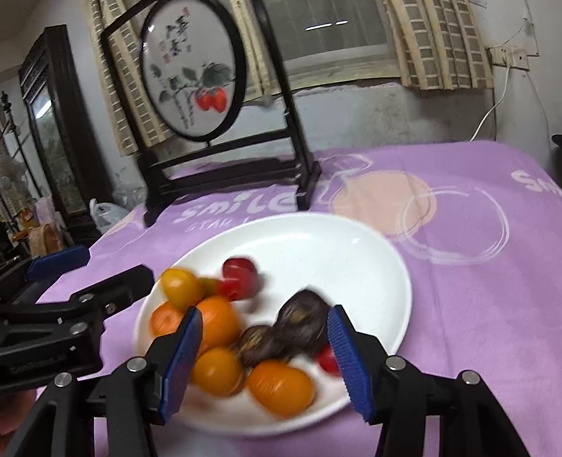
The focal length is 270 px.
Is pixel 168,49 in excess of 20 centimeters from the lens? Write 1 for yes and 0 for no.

1

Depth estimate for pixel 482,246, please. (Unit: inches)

Approximately 8.8 inches.

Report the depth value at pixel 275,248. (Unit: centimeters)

Approximately 31.7 centimeters.

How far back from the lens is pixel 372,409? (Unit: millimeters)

Approximately 62 millimeters.

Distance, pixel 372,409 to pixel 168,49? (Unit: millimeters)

Approximately 545 millimeters.

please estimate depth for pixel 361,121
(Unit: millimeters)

Approximately 942 millimeters.

